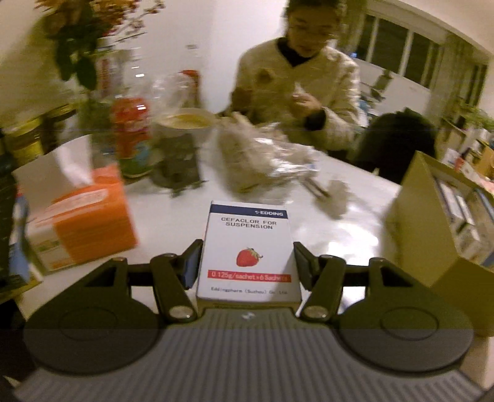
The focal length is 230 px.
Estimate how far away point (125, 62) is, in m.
0.228
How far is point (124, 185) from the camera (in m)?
0.315
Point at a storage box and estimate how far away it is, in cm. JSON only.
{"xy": [432, 222], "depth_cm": 21.1}
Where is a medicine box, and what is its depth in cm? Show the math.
Position in the image: (248, 250)
Opposite edges: (201, 257), (294, 255)
Apparent size = sqrt((294 - 201)^2 + (257 - 255)^2) = 93 px
Real size: about 5.2 cm
Depth = focal length * real size / apparent size = 230 * 5.2 / 93 = 12.9 cm
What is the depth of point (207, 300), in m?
0.101
